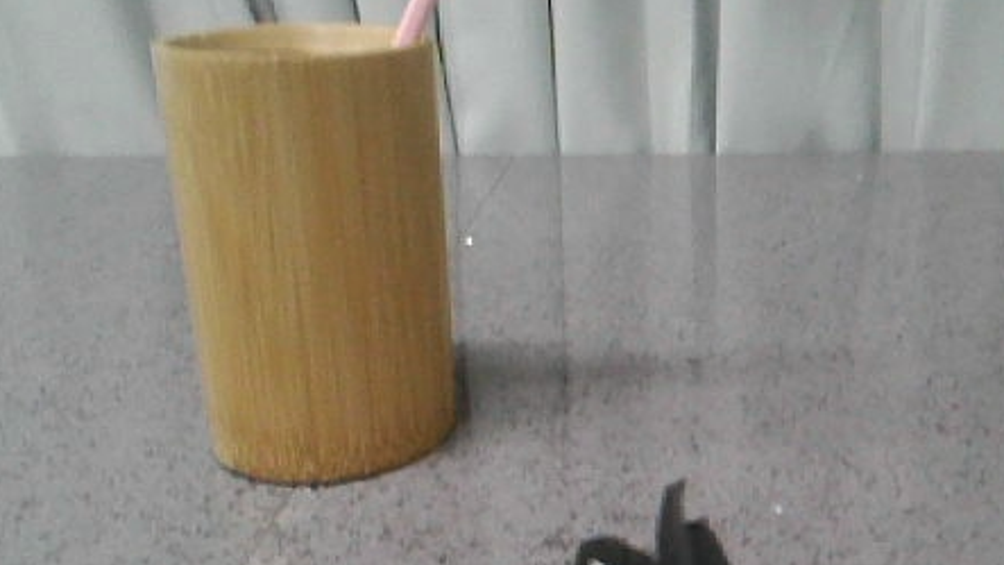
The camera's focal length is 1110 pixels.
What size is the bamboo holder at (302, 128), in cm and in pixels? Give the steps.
True size ~ 15.2 cm
Edge pixels: (290, 26), (340, 480)
Size in pixels = sqrt((340 - 290)**2 + (480 - 26)**2) = 457 px
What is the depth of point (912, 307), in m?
0.49
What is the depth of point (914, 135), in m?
0.76
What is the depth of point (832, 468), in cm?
35.3
